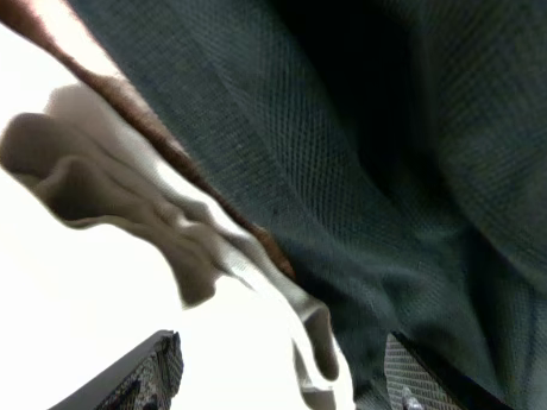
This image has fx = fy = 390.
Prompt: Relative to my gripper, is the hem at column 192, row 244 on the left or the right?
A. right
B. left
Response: B. left

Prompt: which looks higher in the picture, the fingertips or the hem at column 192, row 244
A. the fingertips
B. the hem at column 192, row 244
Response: B. the hem at column 192, row 244

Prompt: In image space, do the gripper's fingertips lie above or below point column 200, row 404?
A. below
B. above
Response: B. above

